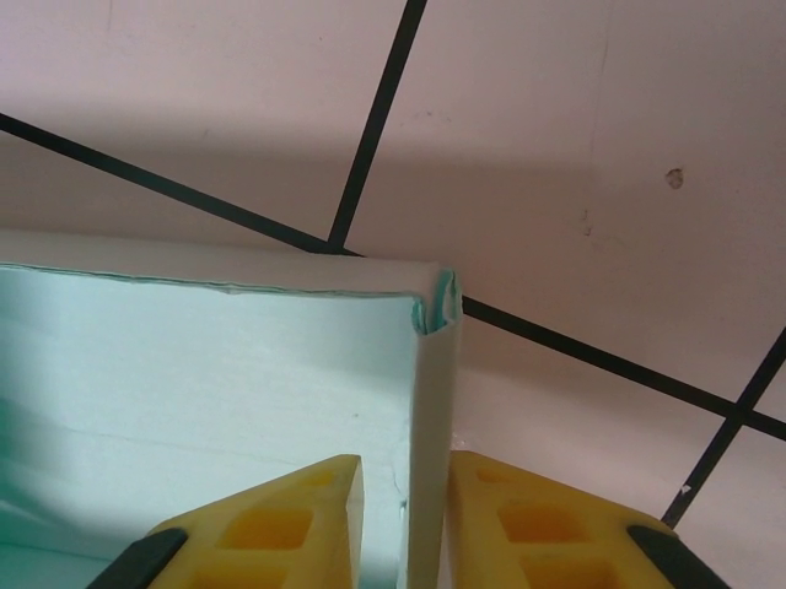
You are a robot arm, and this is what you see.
Quick check: fingertips to the box @ (186, 368), along the approach axis, how far? Tell me briefly.
Answer:
About 3.0 cm along the axis.
For the fingers to point straight at the box @ (186, 368), how much horizontal and vertical travel is needed? Tell me briefly.
Answer:
About 5.3 cm to the left and 0.5 cm up.
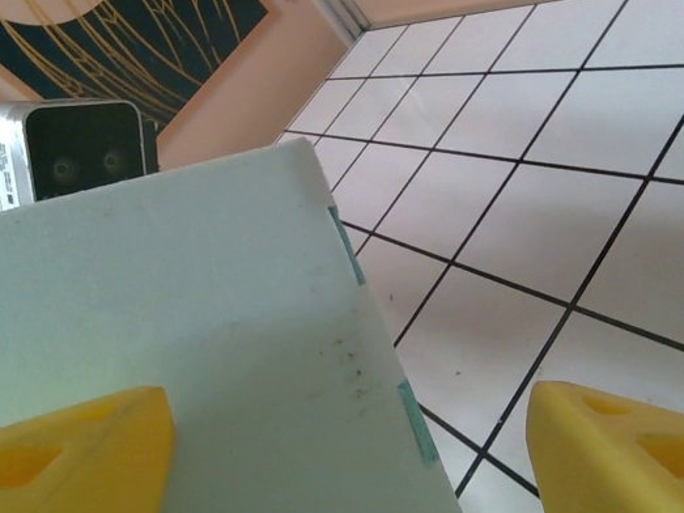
Quick check: fingertips to the paper box @ (165, 334), along the approach axis, how far? Tell me briefly.
Answer:
About 1.4 cm along the axis.
For the fingers to point straight at the paper box @ (165, 334), how much horizontal and vertical travel is needed? Tell me briefly.
Answer:
About 3.6 cm to the left and 0.6 cm up.
